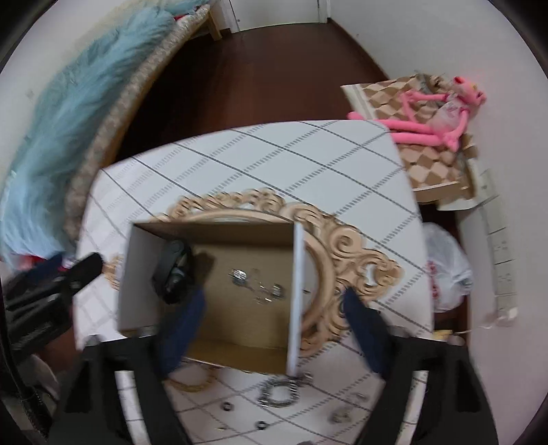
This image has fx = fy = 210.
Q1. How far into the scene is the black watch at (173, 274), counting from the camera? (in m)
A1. approximately 0.193 meters

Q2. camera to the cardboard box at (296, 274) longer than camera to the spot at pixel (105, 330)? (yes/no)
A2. no

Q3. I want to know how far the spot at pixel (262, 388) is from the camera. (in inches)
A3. approximately 7.5 inches

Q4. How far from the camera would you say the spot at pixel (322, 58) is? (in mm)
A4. approximately 1019 millimeters

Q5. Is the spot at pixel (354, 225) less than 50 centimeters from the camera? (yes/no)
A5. yes

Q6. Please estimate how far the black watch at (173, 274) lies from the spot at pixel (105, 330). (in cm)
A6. approximately 21.2 centimeters

